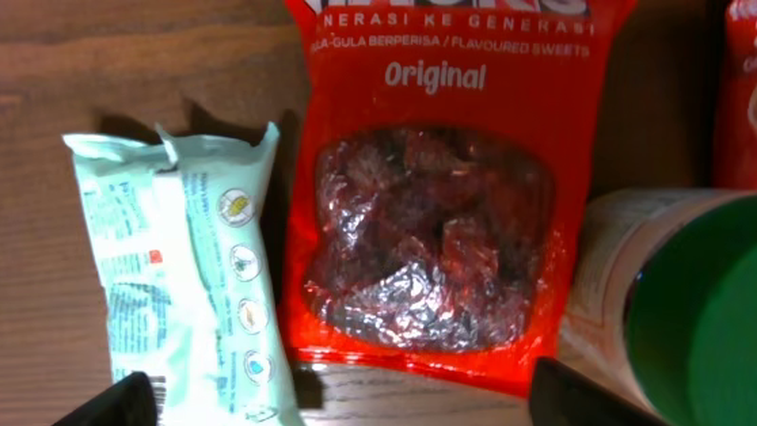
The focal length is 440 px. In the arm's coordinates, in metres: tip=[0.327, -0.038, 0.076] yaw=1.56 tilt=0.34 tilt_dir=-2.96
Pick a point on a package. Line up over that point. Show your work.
Package: pixel (171, 194)
Spot straight below the gripper: (344, 325)
Error right in the image ~ -0.060 m
Error up in the image ~ 0.046 m
Image right, in the arm's axes = (cos(yaw), sin(yaw)) = (cos(1.56), sin(1.56)) = (0.011, 1.000)
Image up, in the arm's axes = (-sin(yaw), cos(yaw)) = (-1.000, 0.011)
Move = error right * image right + error up * image up = -0.060 * (0.011, 1.000) + 0.046 * (-1.000, 0.011) = (-0.047, -0.059) m
New position = tip + move = (0.327, -0.038) + (-0.047, -0.059) = (0.280, -0.097) m
Distance to move = sqrt((-0.047)**2 + (-0.059)**2) = 0.075 m
Already lined up (within 0.02 m)? 0.075 >= 0.02, so no
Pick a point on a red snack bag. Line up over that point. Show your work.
Red snack bag: pixel (442, 164)
Spot straight below the gripper: (344, 325)
Error right in the image ~ 0.031 m
Error up in the image ~ 0.055 m
Image right, in the arm's axes = (cos(yaw), sin(yaw)) = (cos(1.56), sin(1.56)) = (0.011, 1.000)
Image up, in the arm's axes = (-sin(yaw), cos(yaw)) = (-1.000, 0.011)
Move = error right * image right + error up * image up = 0.031 * (0.011, 1.000) + 0.055 * (-1.000, 0.011) = (-0.055, 0.032) m
New position = tip + move = (0.327, -0.038) + (-0.055, 0.032) = (0.272, -0.006) m
Distance to move = sqrt((-0.055)**2 + 0.032**2) = 0.064 m
Already lined up (within 0.02 m)? 0.064 >= 0.02, so no
